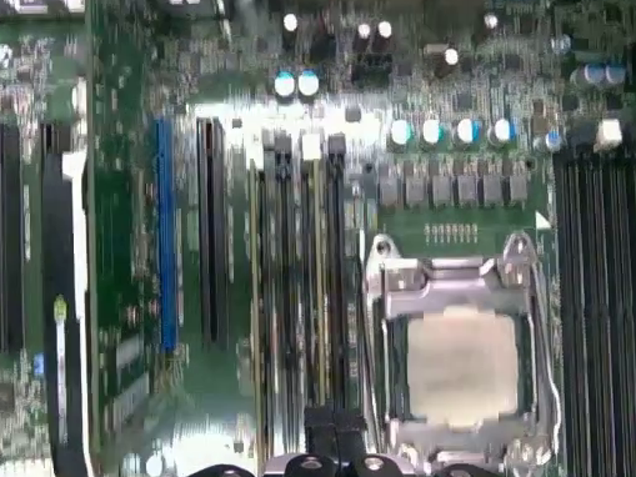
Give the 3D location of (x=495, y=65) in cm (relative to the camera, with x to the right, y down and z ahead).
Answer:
(7.4, -7.2, 20.6)

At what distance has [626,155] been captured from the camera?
19.4 centimetres

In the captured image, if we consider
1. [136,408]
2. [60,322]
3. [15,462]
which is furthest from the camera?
[15,462]

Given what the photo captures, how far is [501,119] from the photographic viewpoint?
205mm

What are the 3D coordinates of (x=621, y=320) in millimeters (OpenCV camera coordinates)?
(123, 33, 203)

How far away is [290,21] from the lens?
0.191m

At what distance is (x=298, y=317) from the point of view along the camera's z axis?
19.6cm

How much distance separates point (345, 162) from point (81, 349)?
120 millimetres

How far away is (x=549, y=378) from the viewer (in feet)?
0.653

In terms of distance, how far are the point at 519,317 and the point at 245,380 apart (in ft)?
0.366

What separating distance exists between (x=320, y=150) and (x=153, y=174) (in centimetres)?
6.3

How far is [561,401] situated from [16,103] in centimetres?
25.1

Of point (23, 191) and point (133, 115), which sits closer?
point (133, 115)

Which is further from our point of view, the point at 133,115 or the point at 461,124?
the point at 461,124

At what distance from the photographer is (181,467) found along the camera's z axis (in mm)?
194

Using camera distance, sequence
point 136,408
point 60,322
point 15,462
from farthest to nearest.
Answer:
point 15,462
point 136,408
point 60,322

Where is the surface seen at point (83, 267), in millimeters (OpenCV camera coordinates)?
(-61, 8, 126)

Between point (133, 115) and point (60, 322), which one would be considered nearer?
point (60, 322)

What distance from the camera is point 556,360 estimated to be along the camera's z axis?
7.91 inches

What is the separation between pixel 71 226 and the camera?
126mm

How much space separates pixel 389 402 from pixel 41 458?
13.8 centimetres

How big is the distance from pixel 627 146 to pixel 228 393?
183mm

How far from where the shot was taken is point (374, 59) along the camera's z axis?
0.635 ft
